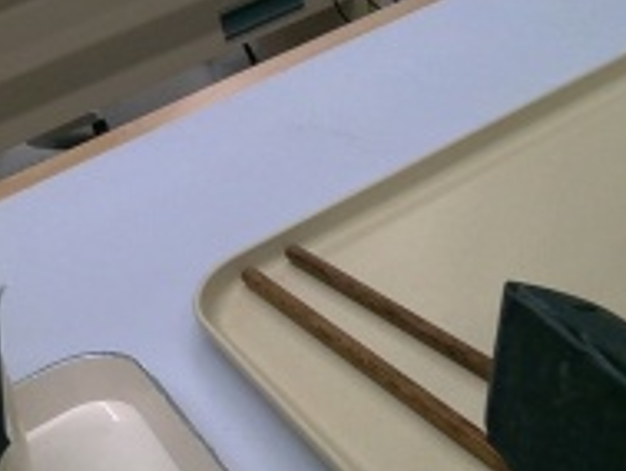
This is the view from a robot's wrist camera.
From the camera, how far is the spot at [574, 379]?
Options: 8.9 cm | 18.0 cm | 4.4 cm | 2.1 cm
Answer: 8.9 cm
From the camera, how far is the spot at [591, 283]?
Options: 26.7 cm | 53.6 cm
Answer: 26.7 cm
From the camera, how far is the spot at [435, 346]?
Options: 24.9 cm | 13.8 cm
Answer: 24.9 cm
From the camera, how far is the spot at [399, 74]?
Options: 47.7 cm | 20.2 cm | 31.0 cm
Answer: 47.7 cm
